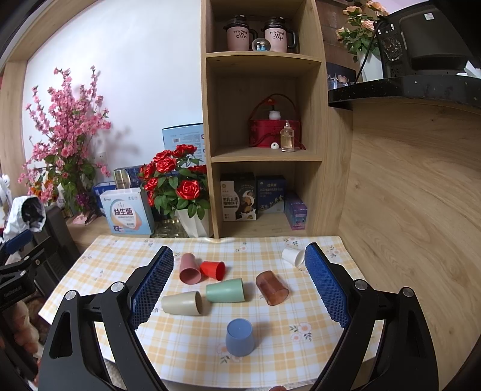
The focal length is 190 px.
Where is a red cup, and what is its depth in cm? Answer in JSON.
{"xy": [213, 270], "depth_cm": 55.4}
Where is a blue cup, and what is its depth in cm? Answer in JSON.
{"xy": [240, 337], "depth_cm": 29.9}
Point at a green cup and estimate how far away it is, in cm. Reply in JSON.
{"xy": [225, 290], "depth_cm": 47.2}
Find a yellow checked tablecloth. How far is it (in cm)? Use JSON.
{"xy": [271, 355], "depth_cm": 32.7}
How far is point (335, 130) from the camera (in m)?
0.59
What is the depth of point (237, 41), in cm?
59.3
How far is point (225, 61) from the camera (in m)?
0.55
